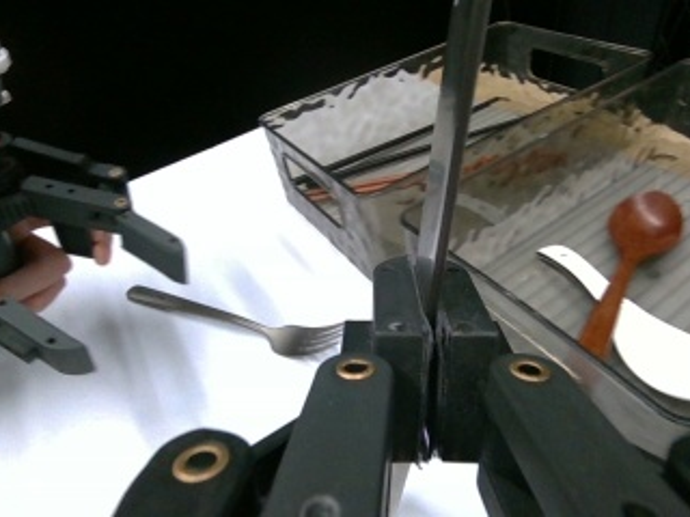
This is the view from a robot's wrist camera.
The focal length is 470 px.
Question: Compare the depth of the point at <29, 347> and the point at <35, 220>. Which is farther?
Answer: the point at <35, 220>

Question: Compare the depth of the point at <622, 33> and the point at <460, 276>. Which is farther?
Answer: the point at <622, 33>

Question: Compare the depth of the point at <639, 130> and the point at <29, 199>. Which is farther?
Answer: the point at <639, 130>

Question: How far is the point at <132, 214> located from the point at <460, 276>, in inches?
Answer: 7.4 inches

